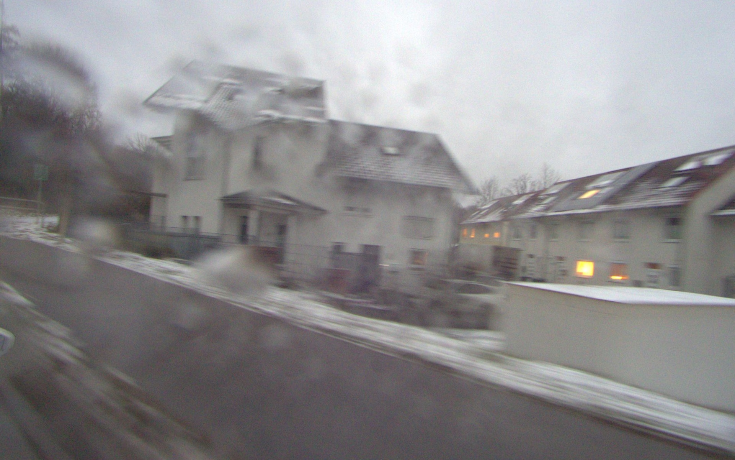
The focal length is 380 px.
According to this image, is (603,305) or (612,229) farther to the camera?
(612,229)

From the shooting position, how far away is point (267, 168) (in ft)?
59.6

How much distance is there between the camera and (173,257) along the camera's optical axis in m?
11.9

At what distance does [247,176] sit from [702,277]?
81.2ft

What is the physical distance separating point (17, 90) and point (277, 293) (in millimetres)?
29889

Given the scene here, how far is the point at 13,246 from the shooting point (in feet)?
35.6

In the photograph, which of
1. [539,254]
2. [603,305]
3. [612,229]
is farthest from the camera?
[539,254]

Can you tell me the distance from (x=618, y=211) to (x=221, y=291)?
85.0 feet

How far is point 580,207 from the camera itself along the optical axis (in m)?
28.6

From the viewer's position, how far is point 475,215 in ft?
181

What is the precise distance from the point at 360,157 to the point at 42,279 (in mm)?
15257

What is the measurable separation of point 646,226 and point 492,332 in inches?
626

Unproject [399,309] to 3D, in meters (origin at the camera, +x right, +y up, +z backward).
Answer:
(0.57, -1.22, -6.98)

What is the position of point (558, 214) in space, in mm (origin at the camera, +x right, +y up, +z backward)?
(15206, 1983, -30319)

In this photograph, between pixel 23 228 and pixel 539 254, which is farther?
pixel 539 254

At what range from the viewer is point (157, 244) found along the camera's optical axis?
14.7 metres

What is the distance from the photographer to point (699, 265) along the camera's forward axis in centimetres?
2087

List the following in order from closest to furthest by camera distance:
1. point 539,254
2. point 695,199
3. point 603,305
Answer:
point 603,305 → point 695,199 → point 539,254

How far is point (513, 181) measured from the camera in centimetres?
6591

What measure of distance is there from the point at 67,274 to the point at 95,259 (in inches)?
101

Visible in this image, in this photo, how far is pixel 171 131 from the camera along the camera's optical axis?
18873 mm

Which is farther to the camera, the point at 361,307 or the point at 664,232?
the point at 664,232

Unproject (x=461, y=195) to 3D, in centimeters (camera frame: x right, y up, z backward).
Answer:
(460, 217, -1892)
